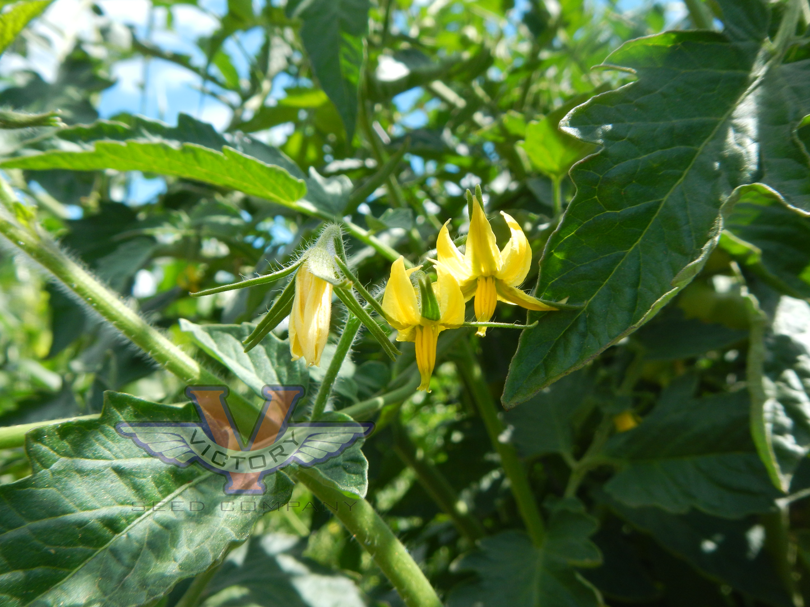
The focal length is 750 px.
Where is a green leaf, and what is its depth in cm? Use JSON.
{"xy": [691, 457], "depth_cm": 15.5}
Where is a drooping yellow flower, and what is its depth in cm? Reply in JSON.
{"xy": [489, 266], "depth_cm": 10.2}
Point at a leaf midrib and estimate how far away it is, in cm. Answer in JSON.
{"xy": [649, 223], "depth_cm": 10.4}
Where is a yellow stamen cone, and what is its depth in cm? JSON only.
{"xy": [426, 353], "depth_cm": 10.2}
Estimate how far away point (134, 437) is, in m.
0.11
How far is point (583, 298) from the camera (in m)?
0.10
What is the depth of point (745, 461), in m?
0.15
